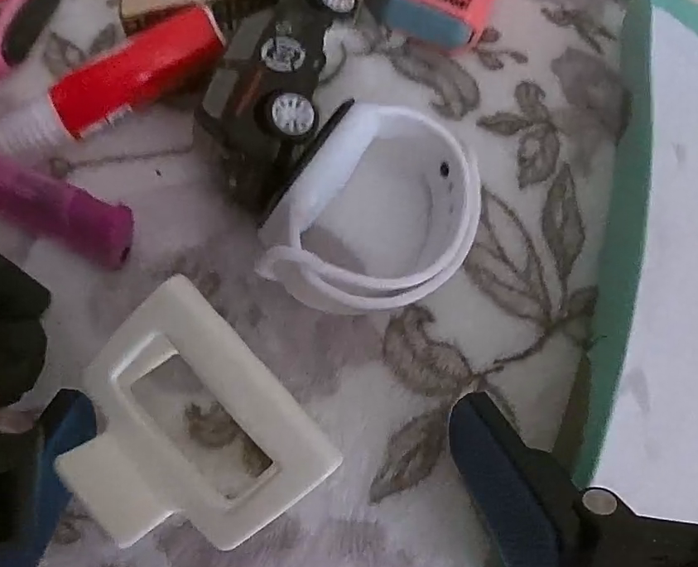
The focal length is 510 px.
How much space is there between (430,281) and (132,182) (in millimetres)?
86

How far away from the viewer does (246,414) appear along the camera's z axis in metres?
0.095

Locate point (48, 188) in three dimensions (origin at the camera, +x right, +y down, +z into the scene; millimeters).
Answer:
(-76, -24, 113)

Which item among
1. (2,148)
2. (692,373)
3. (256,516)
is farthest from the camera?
(692,373)

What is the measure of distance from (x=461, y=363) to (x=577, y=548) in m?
0.068

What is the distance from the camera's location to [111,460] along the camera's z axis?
0.093 metres

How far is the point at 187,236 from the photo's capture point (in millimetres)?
132

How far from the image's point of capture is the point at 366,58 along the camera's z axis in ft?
0.516

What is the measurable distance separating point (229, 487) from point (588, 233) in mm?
129

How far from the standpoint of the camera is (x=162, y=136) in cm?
13.9

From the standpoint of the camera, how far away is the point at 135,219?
0.430ft

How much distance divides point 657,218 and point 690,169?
0.118 ft

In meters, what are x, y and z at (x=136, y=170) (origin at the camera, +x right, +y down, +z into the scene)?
(-0.061, -0.033, 0.135)

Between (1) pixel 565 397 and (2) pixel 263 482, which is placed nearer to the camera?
(2) pixel 263 482

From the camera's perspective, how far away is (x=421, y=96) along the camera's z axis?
0.156 m

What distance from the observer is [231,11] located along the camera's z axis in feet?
0.461

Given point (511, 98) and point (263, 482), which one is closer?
point (263, 482)

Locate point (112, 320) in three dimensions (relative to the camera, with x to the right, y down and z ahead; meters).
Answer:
(-0.061, 0.010, 0.123)

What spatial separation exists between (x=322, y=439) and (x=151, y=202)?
0.269 ft

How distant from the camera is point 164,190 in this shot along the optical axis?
0.135m

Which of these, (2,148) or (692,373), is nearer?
(2,148)

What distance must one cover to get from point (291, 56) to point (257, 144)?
0.027 metres

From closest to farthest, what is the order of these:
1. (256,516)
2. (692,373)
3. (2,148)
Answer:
(256,516)
(2,148)
(692,373)
